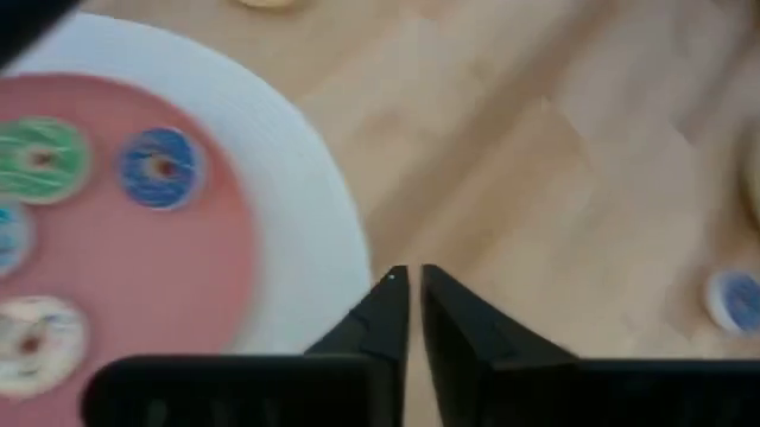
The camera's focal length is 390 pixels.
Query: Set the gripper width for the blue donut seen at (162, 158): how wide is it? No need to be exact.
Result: That'd be about 5 cm.
